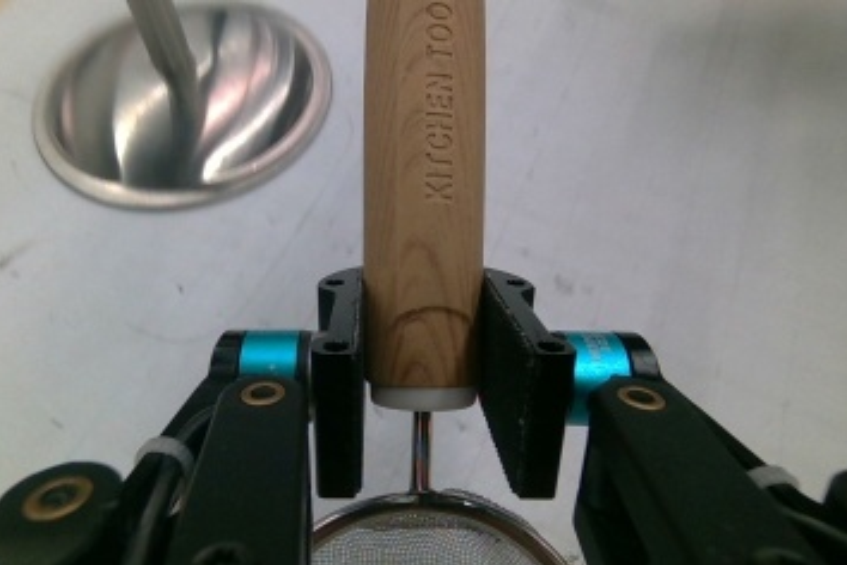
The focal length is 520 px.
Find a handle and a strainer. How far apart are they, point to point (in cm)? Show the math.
Handle: at (424, 32), depth ≈ 9.6 cm
Strainer: at (417, 532), depth ≈ 9.3 cm
Offset in the image plane ≈ 9.1 cm
Depth offset = 9.6 − 9.3 = 0.3 cm
Total distance = √(offset in the image plane² + depth offset²) = √(9.1² + 0.3²) = 9.1 cm
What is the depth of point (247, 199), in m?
0.234
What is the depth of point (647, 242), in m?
0.224
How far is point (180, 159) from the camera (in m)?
0.239
